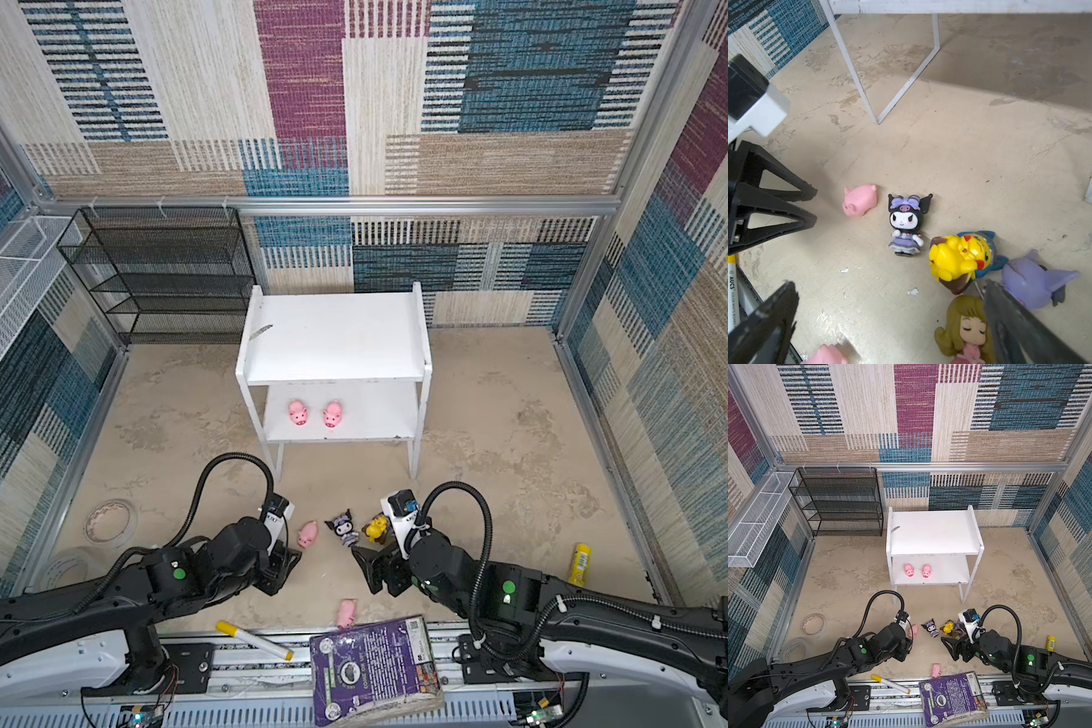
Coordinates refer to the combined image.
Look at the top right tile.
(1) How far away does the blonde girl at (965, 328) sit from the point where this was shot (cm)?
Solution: 15.8
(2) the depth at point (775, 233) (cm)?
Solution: 19.1
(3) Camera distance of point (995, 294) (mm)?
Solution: 90
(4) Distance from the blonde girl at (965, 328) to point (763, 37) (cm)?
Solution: 76.4
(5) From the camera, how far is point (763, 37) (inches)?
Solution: 21.1
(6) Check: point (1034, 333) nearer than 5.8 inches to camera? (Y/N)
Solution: Y
